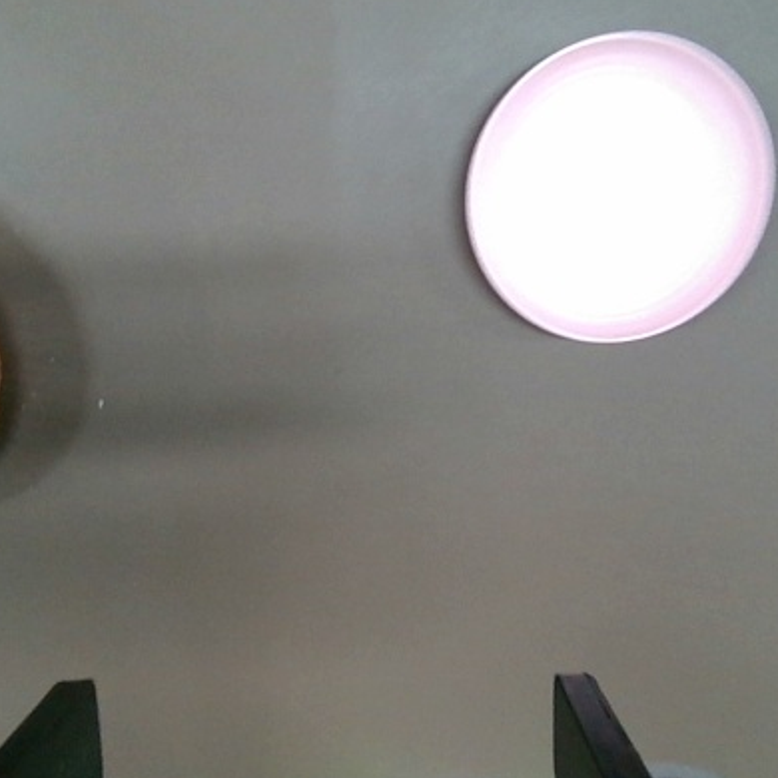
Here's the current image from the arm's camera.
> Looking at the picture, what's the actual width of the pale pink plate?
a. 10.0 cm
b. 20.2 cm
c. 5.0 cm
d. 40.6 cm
b
